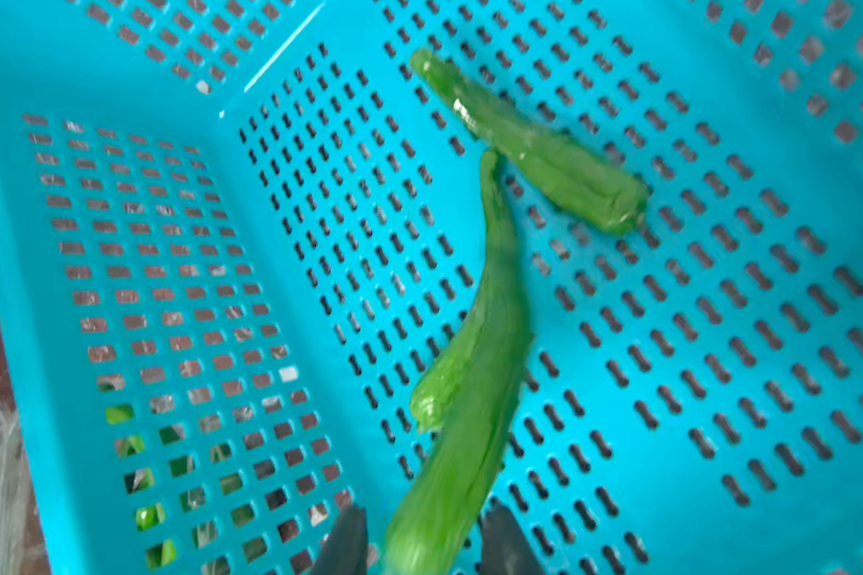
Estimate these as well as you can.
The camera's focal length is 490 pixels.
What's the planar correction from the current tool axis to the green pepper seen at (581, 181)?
Right: 5.6 cm, up: 3.0 cm.
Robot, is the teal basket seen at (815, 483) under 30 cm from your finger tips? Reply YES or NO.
YES.
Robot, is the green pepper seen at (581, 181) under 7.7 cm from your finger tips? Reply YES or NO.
NO.
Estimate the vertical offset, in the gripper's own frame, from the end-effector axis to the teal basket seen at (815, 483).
Down: 3.8 cm.
